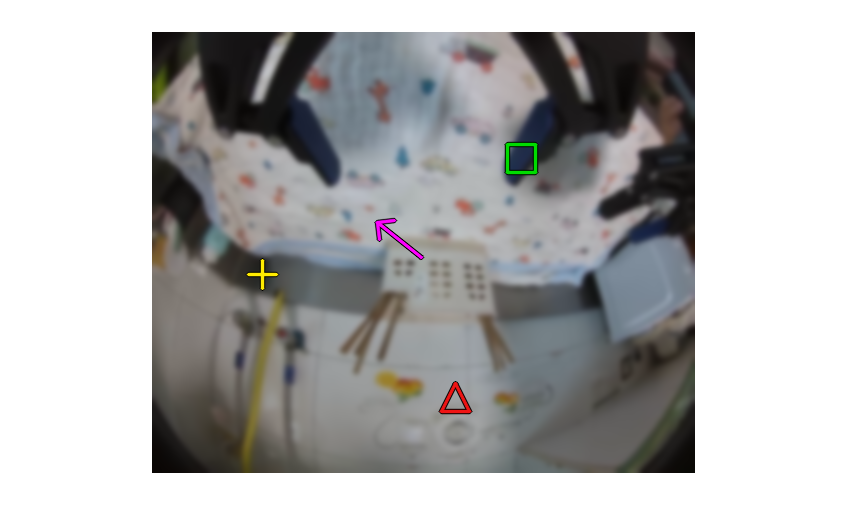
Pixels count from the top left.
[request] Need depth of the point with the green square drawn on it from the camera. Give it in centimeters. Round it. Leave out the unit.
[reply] 9
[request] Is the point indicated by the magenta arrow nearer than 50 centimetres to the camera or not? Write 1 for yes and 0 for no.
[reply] 1
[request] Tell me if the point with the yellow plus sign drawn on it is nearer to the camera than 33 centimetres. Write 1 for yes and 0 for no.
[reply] 0
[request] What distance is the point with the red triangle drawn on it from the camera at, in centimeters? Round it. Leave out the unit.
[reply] 35
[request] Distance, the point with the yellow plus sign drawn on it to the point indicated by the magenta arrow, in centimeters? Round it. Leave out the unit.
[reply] 36
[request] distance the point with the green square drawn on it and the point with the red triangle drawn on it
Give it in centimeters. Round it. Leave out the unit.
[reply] 46
